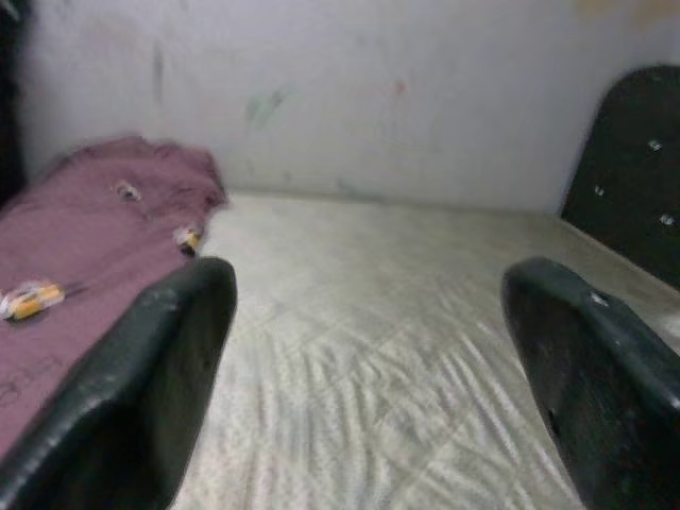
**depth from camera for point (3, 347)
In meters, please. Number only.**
0.63

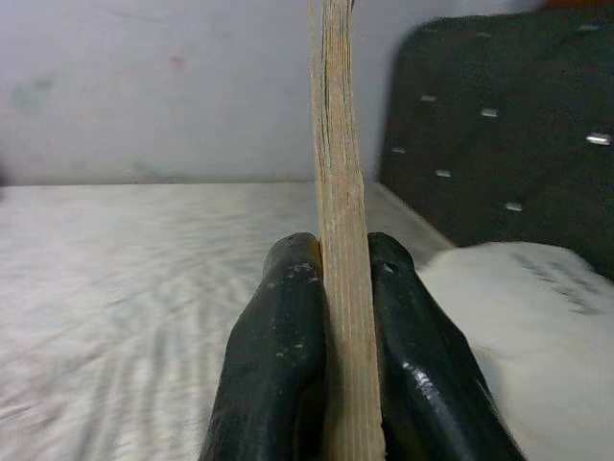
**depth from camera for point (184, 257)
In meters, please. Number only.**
0.88

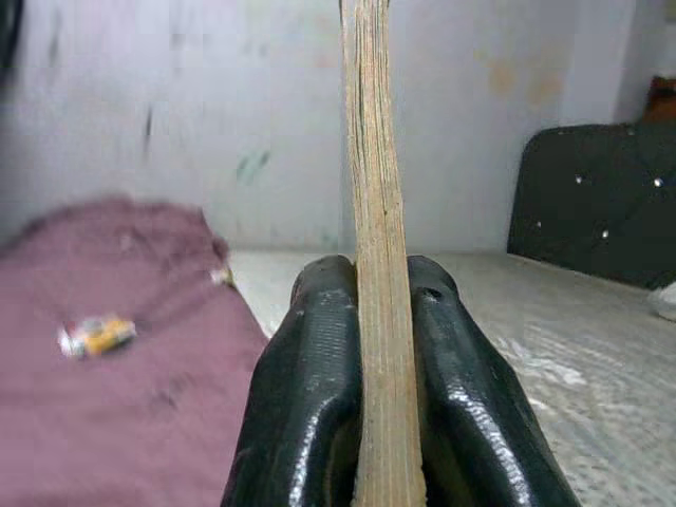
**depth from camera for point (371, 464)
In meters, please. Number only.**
0.06

